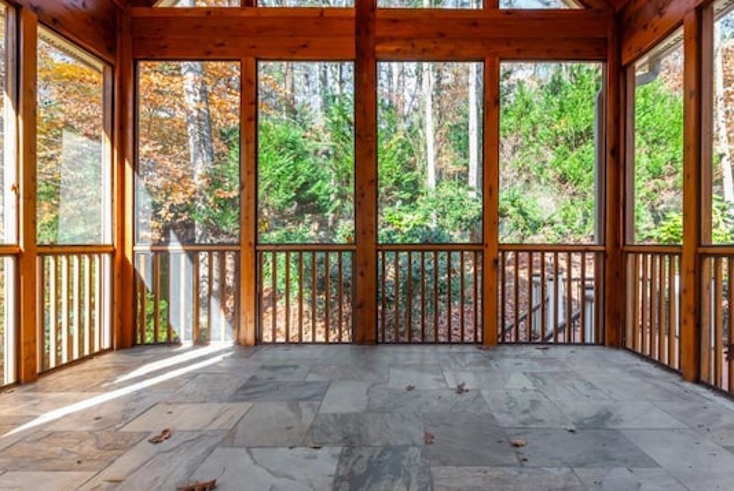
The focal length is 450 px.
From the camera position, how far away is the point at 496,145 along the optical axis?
4201 millimetres

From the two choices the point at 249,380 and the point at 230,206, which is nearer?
the point at 249,380

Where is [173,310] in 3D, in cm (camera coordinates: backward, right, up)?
(-447, -183, -62)

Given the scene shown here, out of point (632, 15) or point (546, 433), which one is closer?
point (546, 433)

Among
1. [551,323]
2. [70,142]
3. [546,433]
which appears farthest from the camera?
[551,323]

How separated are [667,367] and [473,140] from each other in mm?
2503

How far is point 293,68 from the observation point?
174 inches

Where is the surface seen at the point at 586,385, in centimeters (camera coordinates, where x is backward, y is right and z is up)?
(-302, 150, -96)

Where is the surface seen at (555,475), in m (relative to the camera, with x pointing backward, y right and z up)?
(-1.87, 0.80, -0.96)

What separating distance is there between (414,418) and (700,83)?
2991 millimetres

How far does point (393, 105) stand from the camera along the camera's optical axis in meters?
4.34

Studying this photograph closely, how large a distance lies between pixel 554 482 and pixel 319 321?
9.71ft

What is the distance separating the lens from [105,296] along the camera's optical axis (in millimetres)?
4283

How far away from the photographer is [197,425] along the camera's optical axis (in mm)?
2489

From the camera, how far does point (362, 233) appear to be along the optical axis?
14.2 feet

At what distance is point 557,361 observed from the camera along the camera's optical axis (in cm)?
369

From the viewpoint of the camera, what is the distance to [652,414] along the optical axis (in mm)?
2485

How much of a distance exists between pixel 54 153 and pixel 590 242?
4.67 metres

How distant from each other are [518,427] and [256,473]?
133cm

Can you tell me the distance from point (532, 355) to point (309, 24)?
366 centimetres

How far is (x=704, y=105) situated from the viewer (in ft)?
9.98

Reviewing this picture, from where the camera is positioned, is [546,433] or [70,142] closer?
[546,433]

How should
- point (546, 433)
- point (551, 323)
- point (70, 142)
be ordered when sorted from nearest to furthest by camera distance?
point (546, 433) < point (70, 142) < point (551, 323)
